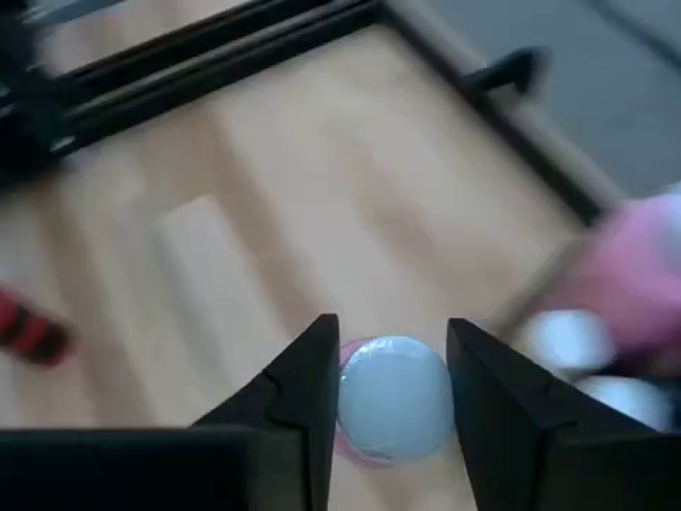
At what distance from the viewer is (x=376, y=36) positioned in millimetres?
444

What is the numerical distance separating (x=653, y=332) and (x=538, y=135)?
218mm

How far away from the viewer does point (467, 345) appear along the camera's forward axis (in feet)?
0.285

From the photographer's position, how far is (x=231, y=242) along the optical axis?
1.144ft

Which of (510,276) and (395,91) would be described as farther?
(395,91)

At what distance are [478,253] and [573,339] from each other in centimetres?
14.2

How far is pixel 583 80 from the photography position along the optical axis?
151.8 centimetres

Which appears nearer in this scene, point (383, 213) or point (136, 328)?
point (136, 328)

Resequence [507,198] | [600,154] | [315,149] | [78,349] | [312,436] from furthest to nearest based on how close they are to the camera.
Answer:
1. [600,154]
2. [315,149]
3. [507,198]
4. [78,349]
5. [312,436]

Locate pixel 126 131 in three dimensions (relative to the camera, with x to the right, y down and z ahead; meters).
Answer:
(-0.186, -0.108, 0.407)

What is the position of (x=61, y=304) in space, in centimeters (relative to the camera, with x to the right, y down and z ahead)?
(-19.9, 3.5, 33.4)

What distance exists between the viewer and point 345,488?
267 mm

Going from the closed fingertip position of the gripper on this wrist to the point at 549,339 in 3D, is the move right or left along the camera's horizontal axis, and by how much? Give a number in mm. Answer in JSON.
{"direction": "right", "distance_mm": 77}

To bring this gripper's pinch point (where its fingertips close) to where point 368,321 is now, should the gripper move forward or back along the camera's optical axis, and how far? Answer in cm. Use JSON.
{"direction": "forward", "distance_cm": 20.5}

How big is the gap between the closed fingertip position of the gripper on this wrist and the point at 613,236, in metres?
0.129

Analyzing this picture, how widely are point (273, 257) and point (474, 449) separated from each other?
26.9 cm

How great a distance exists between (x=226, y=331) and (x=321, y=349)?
0.801 ft

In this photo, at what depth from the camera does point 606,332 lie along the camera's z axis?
0.201 meters

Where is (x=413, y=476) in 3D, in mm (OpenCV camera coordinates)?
(43, 129, 268)

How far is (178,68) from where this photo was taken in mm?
425

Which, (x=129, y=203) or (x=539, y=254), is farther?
(x=129, y=203)

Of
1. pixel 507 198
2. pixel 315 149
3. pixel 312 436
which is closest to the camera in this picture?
pixel 312 436

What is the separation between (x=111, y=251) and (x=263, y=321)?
13.3 centimetres

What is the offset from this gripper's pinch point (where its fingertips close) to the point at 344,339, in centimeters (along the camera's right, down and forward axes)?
(-1.1, 3.7, 20.0)

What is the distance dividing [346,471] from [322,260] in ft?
0.463

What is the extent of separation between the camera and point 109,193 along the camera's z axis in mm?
377

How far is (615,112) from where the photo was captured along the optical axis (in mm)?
1445
